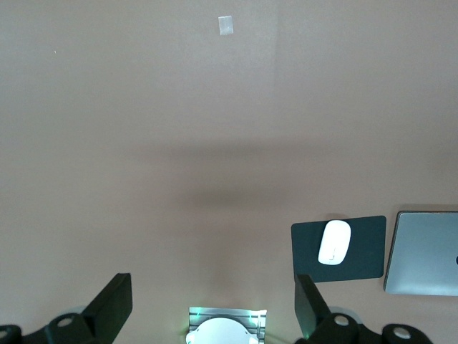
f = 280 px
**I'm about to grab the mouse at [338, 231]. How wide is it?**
~2.3 inches

